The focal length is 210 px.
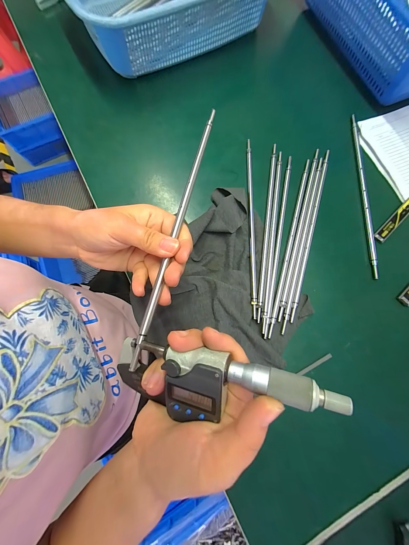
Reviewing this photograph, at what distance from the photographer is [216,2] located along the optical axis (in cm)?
31.3

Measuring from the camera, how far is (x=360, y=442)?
254mm

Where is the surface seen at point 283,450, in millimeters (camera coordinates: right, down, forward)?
(95, 215, 259)

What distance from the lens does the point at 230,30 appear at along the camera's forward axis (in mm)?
365

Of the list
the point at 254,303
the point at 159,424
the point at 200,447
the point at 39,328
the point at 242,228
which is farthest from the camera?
the point at 242,228

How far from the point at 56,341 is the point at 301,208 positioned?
0.34 metres

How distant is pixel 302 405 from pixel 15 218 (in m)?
0.31

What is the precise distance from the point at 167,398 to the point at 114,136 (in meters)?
0.39

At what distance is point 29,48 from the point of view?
364mm

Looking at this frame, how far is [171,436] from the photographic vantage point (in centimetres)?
14.0

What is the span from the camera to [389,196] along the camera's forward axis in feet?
1.09

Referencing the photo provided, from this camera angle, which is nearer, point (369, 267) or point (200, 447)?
point (200, 447)

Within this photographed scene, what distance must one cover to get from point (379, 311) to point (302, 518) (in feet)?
0.85

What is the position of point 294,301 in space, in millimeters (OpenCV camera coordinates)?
(121, 39, 287)

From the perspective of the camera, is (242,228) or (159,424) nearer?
(159,424)

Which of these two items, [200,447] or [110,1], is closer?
[200,447]

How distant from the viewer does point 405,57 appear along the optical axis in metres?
0.30

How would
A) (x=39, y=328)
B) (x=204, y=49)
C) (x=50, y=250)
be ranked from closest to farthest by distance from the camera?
(x=39, y=328)
(x=50, y=250)
(x=204, y=49)

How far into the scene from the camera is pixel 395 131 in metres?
0.35

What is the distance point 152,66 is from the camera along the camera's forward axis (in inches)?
14.22

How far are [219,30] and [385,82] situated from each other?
0.920 feet

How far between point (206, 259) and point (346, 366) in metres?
0.23

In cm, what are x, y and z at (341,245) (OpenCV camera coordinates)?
(20.0, -3.9, 31.3)
